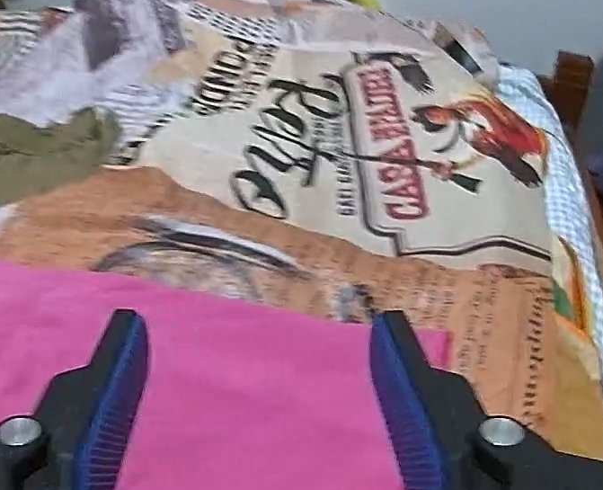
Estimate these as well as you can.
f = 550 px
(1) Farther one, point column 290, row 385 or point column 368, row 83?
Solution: Point column 368, row 83.
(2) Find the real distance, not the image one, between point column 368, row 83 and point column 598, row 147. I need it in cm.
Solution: About 99.1 centimeters.
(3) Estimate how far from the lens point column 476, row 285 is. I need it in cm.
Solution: About 40.1 centimeters.
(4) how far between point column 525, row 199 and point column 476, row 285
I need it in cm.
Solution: About 13.8 centimeters.
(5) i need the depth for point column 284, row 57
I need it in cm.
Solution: About 68.8 centimeters.
